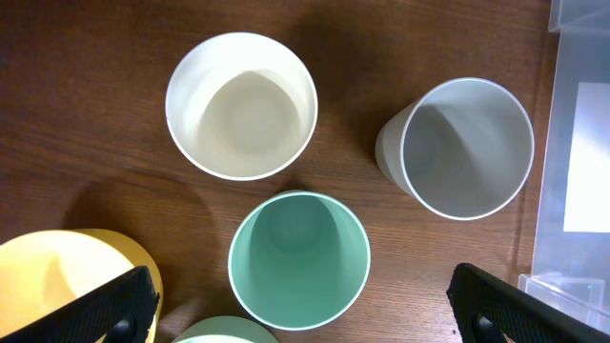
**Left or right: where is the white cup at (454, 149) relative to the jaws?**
Right!

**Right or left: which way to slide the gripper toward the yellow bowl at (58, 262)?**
Left!

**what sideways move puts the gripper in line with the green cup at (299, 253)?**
That's 0.4 cm to the left.

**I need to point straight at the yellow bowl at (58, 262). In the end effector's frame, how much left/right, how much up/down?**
Go 19.2 cm to the left and 9.6 cm down.

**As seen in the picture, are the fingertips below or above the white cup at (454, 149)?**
In the picture, the fingertips are below the white cup at (454, 149).

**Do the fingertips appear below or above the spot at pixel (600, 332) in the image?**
In the image, the fingertips are above the spot at pixel (600, 332).

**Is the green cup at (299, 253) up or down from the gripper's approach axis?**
For pointing at the green cup at (299, 253), the required vertical shift in the tool frame is down.

